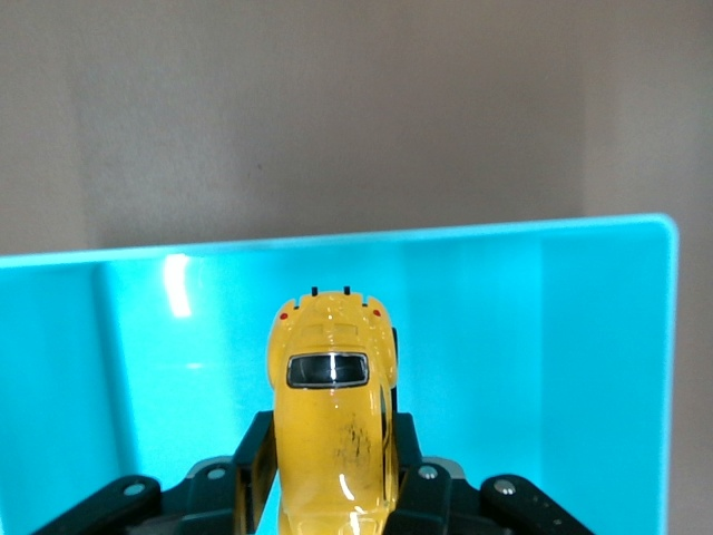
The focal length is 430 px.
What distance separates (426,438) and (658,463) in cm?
13.8

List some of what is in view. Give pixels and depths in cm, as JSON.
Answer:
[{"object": "yellow beetle car", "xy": [332, 414], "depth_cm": 13.2}]

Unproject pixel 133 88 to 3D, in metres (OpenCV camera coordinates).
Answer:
(-0.127, -0.103, 0.240)

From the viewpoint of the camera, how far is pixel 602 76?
0.305 metres

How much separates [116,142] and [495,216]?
0.787 feet

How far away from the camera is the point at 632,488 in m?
0.262

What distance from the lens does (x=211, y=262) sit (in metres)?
0.259

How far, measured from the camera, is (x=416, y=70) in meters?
0.275

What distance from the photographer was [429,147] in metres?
0.282

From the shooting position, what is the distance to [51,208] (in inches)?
9.35

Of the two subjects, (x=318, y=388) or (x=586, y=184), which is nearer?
(x=318, y=388)

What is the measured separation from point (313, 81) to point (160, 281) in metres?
0.151

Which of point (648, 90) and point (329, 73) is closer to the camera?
point (329, 73)

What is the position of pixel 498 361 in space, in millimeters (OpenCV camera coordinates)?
(100, 65, 311)

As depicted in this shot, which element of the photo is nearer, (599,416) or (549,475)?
(599,416)

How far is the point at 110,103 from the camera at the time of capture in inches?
9.39

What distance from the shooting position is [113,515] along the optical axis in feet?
0.322

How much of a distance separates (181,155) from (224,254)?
0.062 meters
